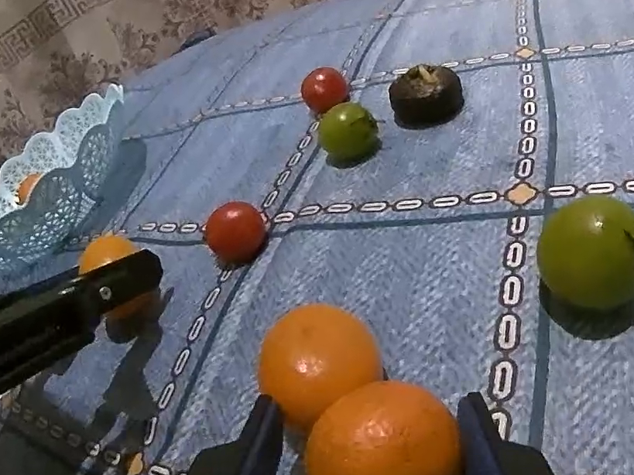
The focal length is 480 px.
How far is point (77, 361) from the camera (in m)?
0.205
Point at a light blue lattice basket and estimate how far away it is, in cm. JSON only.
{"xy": [1, 237], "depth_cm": 23.1}
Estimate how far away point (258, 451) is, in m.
0.095
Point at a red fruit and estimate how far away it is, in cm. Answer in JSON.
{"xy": [324, 86], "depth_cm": 26.6}
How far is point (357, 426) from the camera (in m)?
0.101
